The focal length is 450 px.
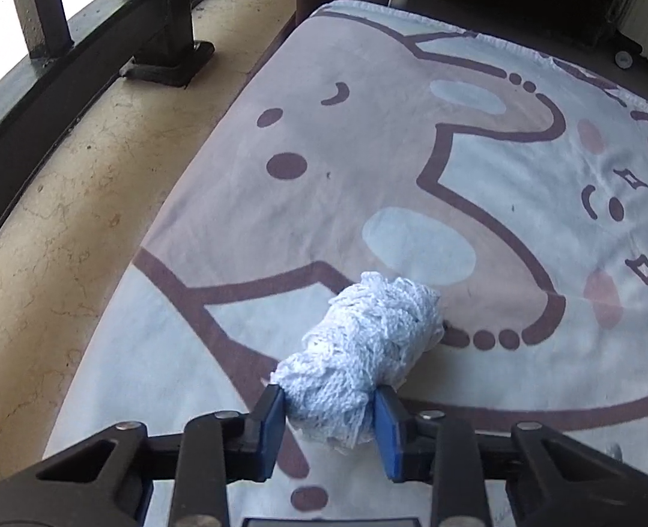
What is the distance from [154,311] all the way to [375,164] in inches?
6.29

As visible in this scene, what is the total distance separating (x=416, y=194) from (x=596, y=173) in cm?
16.5

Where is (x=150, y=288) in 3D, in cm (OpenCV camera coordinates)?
(-9.3, 1.2, 22.7)

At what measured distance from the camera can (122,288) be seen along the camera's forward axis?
0.769 feet

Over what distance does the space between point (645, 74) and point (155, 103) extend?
1157 mm

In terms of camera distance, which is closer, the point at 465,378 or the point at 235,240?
the point at 465,378

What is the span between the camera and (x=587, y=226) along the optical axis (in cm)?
26.8

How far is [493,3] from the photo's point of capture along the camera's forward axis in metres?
0.81

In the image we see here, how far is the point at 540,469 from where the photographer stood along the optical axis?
0.236 ft

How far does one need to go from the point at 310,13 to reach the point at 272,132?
25.8cm

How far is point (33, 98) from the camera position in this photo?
8.79 inches

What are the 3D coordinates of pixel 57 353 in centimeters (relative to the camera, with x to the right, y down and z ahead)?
(-17.2, 5.5, 24.8)

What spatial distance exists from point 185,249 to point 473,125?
8.81 inches

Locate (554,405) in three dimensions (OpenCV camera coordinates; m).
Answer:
(0.116, 0.070, 0.196)

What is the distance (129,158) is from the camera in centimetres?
34.6

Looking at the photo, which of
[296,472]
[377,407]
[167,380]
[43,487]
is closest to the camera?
[43,487]

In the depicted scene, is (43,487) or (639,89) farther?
(639,89)

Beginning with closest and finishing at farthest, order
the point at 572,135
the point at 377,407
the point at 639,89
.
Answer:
the point at 377,407, the point at 572,135, the point at 639,89

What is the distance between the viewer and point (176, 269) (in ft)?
0.76

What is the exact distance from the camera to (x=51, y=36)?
231mm

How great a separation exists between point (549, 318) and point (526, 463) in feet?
0.56

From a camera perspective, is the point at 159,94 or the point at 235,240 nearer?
the point at 235,240

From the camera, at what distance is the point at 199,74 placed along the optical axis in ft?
1.38
